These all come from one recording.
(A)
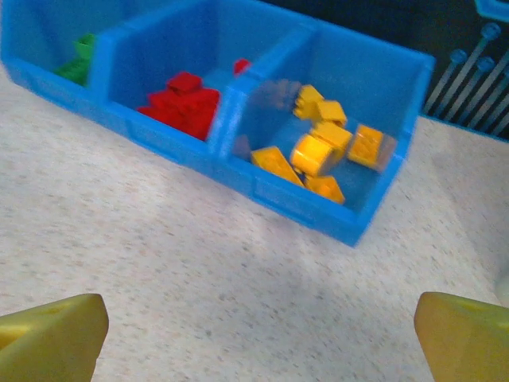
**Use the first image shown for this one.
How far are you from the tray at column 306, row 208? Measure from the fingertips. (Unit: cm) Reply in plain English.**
The tray at column 306, row 208 is located 19.8 centimeters from the end effector's fingertips.

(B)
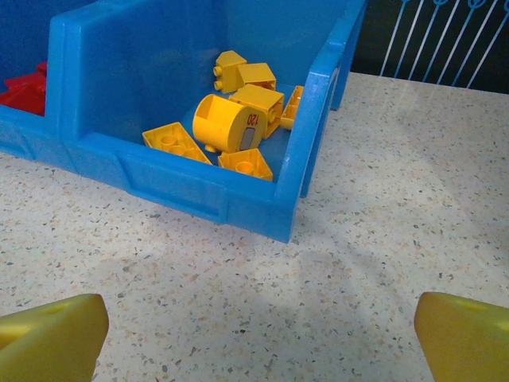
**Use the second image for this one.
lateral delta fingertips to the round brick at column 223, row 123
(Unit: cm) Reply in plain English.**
The arm's lateral step to align the jaws with the round brick at column 223, row 123 is 2.5 centimeters to the left.

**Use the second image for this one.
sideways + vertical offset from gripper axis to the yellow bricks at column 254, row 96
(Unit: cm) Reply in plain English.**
Lining the jaws up with the yellow bricks at column 254, row 96 requires a translation of 0.3 centimeters to the left and 2.8 centimeters up.

